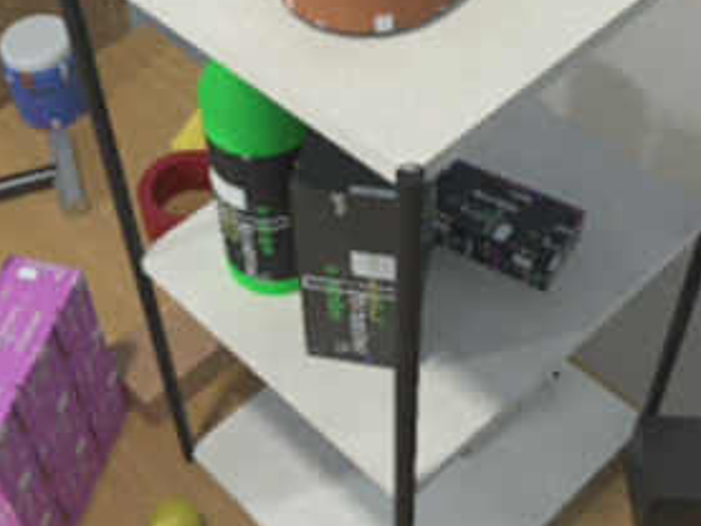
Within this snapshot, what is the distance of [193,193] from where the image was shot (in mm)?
1159

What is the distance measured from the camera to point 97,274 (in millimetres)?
1096

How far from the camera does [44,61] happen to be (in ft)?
3.762

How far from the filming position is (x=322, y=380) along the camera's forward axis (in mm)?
691

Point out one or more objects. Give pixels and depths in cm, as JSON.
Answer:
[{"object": "ball", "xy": [173, 524], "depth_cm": 89.0}, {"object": "box", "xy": [24, 418], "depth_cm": 79.0}]

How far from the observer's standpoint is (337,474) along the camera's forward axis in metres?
0.948

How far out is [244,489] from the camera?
3.083ft

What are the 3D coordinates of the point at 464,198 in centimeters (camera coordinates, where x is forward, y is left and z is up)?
(74.1, -7.2, 4.2)

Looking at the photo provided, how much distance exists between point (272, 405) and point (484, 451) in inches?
7.16

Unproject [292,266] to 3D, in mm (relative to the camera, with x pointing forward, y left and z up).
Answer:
(710, 37, -2)

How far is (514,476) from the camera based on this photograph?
3.101ft

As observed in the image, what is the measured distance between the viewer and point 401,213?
44.6cm
